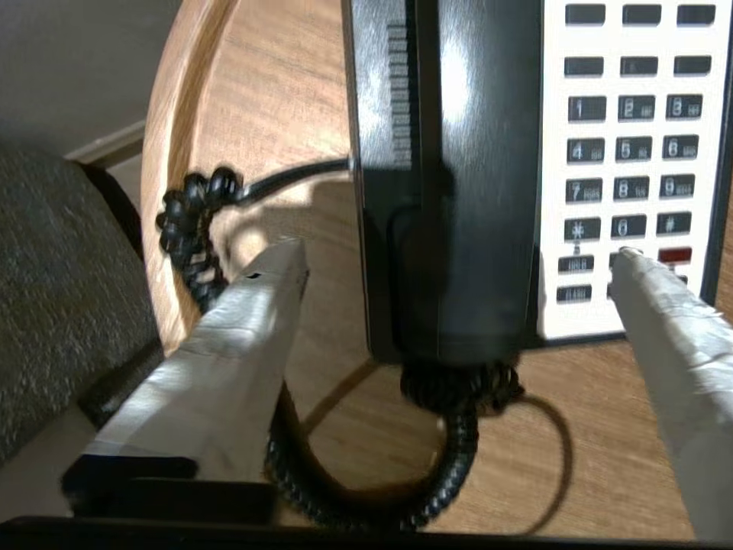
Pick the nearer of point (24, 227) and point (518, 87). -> point (518, 87)
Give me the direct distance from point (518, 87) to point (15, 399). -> 16.5 in
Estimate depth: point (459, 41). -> 6.5 in
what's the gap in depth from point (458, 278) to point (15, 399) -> 8.5 in
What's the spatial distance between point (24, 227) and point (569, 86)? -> 20.7 in
